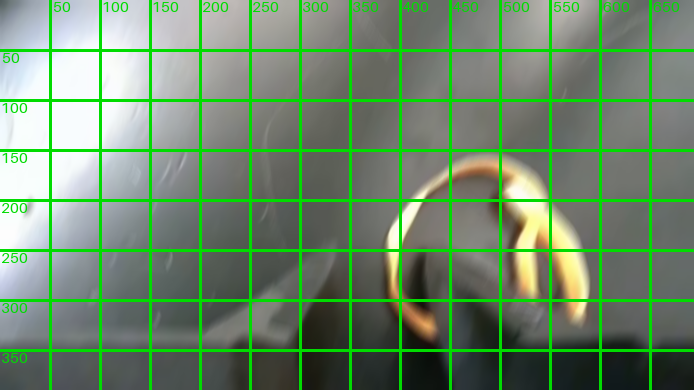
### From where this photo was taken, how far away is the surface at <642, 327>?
100 millimeters

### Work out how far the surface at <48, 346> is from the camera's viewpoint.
34 millimeters

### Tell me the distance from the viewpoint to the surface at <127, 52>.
130 millimeters

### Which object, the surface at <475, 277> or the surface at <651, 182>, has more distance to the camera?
The surface at <651, 182>

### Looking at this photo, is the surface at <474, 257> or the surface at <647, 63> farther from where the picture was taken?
The surface at <647, 63>

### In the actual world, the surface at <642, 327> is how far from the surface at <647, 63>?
94 millimeters

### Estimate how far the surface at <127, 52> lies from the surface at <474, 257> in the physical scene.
143 millimeters

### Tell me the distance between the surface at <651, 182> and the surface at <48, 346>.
152 millimeters

